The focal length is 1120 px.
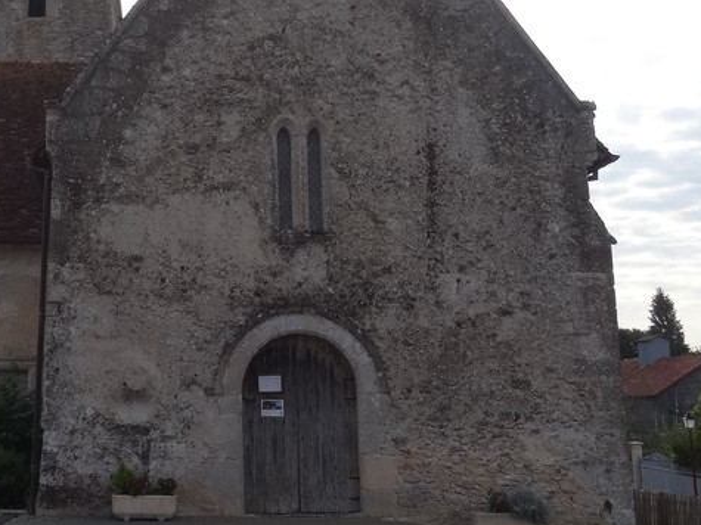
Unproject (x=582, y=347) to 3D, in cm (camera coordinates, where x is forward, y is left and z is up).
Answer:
(1548, -299, -108)

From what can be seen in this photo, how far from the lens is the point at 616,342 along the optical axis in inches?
616

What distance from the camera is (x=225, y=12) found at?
1543 centimetres

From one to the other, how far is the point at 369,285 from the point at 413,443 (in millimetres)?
2114

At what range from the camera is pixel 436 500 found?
15.2 m

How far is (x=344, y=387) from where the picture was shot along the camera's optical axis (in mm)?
15386

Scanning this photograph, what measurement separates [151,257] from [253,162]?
1898 mm

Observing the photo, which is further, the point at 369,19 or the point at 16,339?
the point at 16,339

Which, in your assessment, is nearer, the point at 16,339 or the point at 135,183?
the point at 135,183

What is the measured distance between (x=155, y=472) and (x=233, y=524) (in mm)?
1226

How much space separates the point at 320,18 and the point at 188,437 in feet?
19.8

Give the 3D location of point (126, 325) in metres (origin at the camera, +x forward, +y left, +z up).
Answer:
(14.61, 2.93, -0.83)

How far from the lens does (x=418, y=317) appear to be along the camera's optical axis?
15.3 m

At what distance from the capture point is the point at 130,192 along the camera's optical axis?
14.8 m

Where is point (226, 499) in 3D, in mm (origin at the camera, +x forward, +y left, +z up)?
(14737, 1616, -3047)

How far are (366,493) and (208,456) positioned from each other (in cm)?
212

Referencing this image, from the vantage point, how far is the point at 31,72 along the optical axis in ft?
75.2

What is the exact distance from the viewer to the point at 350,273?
1526 centimetres

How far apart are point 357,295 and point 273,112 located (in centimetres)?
274

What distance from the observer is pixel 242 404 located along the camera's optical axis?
15.0m
